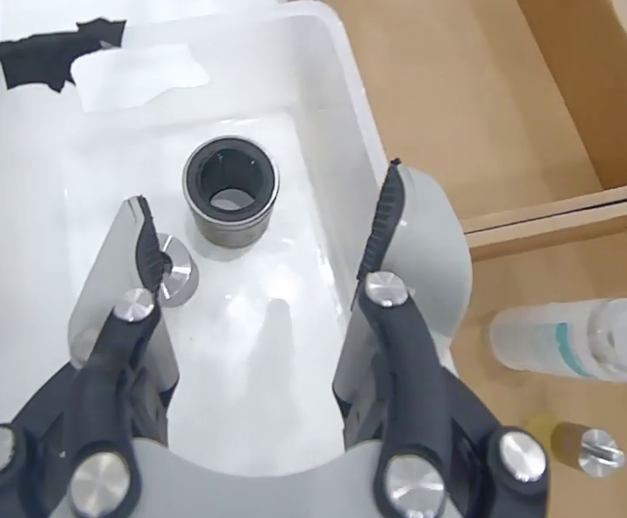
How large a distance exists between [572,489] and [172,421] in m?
0.25

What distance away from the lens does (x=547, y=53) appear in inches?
13.14

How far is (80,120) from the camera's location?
0.844ft

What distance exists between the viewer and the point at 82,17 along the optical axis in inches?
11.52

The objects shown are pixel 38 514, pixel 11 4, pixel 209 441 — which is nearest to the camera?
pixel 38 514

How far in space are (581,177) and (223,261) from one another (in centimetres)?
27.6

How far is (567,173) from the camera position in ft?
1.06

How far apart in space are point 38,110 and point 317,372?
0.764 feet

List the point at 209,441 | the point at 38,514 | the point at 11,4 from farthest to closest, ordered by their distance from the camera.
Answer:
1. the point at 11,4
2. the point at 209,441
3. the point at 38,514

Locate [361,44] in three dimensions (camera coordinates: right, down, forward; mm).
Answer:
(38, -170, 317)

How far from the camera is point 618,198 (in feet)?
0.82

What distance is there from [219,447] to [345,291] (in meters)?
0.12

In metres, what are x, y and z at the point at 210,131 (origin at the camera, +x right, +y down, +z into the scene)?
(-0.075, -0.092, 0.290)

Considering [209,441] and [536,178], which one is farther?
[536,178]

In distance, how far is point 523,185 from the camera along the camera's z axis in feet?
1.03

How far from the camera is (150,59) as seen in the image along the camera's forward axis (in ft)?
0.70

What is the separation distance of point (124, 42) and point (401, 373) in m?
0.21

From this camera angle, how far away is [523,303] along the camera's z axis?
0.30m

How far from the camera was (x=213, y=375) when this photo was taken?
0.27 meters

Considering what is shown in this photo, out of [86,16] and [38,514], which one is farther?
[86,16]

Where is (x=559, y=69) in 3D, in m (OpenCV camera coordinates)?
(0.198, -0.151, 0.328)

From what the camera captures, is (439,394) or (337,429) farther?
(337,429)

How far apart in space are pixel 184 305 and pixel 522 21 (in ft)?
1.18
